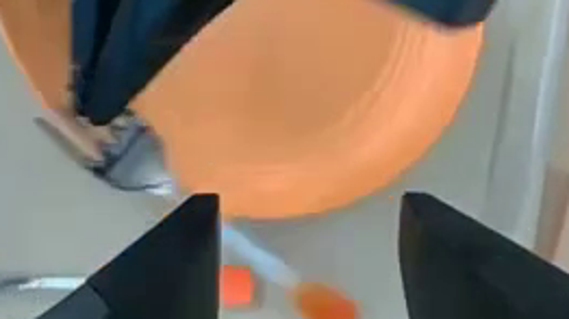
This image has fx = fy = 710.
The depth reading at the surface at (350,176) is fourteen inches.
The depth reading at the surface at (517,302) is three inches.
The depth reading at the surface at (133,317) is three inches.
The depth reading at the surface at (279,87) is fourteen inches.
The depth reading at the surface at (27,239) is twelve inches.
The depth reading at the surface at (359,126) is fourteen inches.
